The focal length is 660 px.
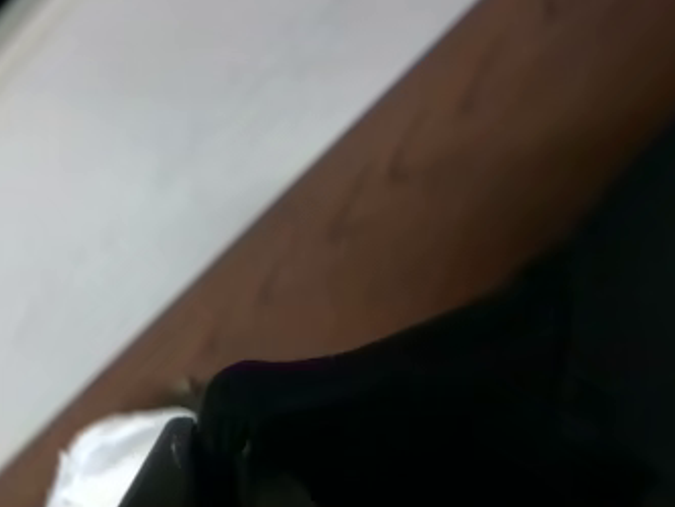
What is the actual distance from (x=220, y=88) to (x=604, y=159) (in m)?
0.376

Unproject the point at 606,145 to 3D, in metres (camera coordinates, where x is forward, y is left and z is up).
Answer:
(0.653, -0.242, 0.100)

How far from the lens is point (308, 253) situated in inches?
30.11

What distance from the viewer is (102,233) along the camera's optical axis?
71.9 cm

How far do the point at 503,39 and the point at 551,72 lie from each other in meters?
0.078

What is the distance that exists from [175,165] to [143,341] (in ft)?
0.827

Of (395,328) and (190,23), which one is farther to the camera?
(395,328)

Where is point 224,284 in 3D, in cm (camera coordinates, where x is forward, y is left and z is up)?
(80.8, 14.1, -3.8)

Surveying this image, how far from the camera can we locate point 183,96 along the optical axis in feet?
2.193

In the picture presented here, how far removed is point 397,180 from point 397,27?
17.7 cm

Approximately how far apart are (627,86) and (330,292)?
348 mm

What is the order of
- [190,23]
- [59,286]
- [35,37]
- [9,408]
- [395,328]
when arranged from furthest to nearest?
[9,408] → [59,286] → [395,328] → [190,23] → [35,37]

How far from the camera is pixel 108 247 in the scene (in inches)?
28.91

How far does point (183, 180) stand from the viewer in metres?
0.732

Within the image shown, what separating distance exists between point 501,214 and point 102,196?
0.410 meters

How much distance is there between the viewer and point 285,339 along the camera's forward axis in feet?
2.400

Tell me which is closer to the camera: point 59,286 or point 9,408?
point 59,286

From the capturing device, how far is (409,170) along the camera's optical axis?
746 mm

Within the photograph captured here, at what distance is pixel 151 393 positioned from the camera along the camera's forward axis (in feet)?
2.589

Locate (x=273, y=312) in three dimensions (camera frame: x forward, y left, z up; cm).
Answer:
(75.4, 7.5, -6.7)

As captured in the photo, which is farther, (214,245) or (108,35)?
(214,245)

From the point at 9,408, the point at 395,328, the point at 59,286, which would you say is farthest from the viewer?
the point at 9,408

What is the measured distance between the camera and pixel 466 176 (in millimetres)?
711
